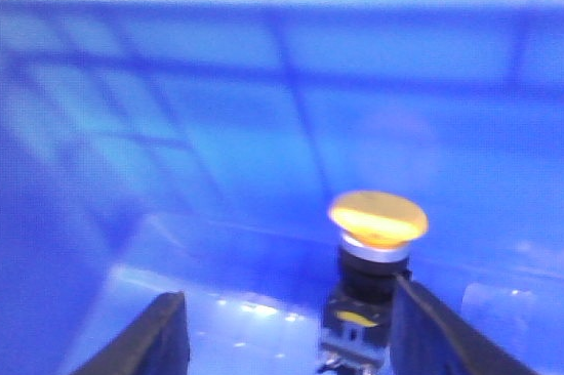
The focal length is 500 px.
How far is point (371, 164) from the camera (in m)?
0.21
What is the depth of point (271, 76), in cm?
18.3
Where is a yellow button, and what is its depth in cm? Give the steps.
Position in the image: (383, 220)
Edges: (331, 207), (425, 231)
Size in the image = √((425 − 331)² + (231 − 207)²) = 97 px
Actual size ≈ 3.8 cm
Distance from the camera = focal length × actual size / size in the image = 500 × 3.8 / 97 = 19.6 cm
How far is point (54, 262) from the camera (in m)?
0.26
